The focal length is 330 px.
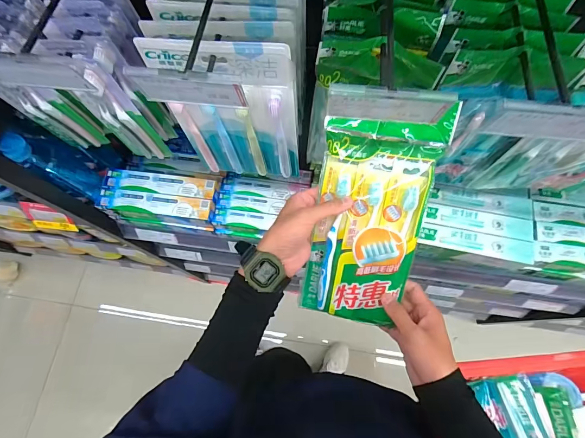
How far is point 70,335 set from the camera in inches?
55.51

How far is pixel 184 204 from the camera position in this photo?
646 mm

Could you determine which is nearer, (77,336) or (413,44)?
(413,44)

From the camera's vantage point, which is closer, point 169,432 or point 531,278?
point 169,432

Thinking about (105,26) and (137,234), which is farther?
(137,234)

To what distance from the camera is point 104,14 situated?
0.376 m

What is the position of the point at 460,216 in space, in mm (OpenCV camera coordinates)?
(321, -6, 623)

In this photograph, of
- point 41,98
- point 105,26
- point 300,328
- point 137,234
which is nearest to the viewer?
point 105,26

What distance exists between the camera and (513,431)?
46.8cm

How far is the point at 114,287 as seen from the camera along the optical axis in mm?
1502

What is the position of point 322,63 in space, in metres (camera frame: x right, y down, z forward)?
(0.034, -0.177, 0.372)

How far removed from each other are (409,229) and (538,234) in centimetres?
39.2

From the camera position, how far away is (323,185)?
1.302 feet

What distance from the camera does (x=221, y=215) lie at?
658 millimetres

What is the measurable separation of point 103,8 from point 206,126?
0.167m

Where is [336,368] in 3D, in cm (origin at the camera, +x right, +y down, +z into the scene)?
(17.5, 59.1, 129.3)

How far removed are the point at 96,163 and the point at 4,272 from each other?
1208mm

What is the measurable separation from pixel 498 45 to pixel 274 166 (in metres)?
0.317

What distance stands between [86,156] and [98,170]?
44mm

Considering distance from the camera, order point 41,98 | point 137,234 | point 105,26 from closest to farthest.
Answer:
1. point 105,26
2. point 41,98
3. point 137,234

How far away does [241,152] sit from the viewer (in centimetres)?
50.0

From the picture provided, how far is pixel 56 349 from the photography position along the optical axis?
1.374 m

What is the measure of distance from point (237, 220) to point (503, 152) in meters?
0.463
